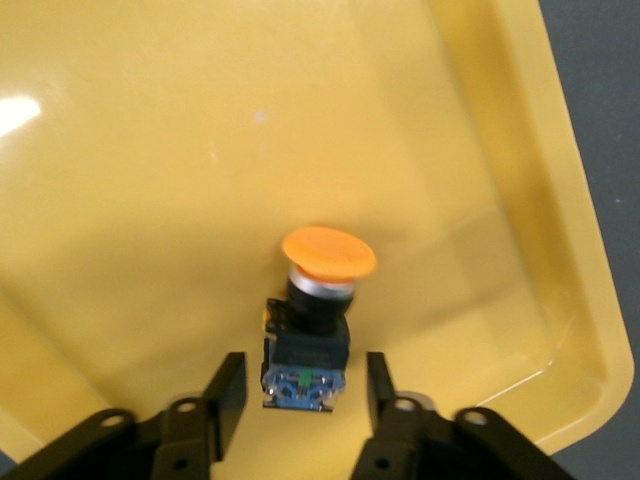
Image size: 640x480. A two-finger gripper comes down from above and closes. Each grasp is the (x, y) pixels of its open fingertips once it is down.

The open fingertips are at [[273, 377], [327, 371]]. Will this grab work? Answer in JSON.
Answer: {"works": false, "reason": "too_narrow"}

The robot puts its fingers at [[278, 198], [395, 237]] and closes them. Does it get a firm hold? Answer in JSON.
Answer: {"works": false, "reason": "slips"}

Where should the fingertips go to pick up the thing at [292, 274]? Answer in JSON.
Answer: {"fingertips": [[239, 301], [364, 316]]}

